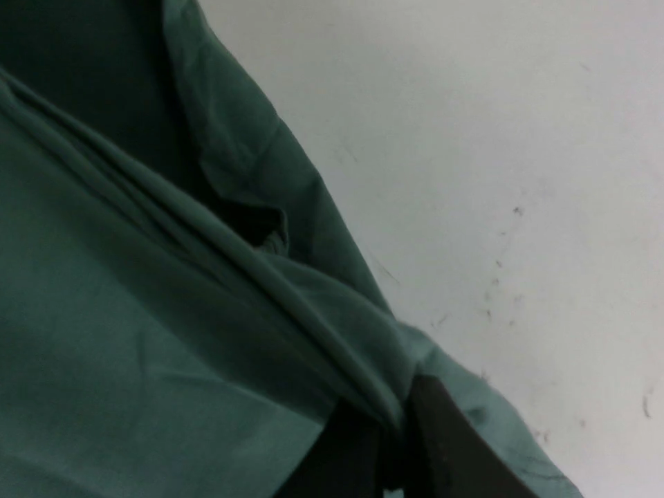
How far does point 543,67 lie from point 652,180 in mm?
69

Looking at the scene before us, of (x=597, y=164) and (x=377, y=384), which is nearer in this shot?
(x=377, y=384)

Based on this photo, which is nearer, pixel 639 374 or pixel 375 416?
pixel 375 416

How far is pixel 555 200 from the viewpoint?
256 mm

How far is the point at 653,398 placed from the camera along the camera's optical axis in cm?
25.9

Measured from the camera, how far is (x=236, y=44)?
0.237 metres

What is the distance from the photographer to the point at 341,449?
87 mm

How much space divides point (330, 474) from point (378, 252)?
0.536ft

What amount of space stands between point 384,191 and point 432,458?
0.550ft

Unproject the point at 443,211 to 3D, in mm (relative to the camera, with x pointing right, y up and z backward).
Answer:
(44, 15, -247)

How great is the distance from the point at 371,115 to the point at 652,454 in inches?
7.25

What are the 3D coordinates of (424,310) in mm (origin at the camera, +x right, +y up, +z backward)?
(36, -24, -242)

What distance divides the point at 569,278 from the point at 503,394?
0.183 ft

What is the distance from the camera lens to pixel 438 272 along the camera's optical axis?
244 mm

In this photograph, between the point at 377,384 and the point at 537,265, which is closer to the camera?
the point at 377,384

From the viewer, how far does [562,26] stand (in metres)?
0.262

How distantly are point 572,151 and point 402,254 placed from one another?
0.086 m

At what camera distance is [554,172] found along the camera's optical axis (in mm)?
257

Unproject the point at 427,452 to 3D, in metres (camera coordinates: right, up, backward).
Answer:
(0.013, -0.028, -0.086)

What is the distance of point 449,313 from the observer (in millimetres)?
244

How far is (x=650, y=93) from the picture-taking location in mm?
268
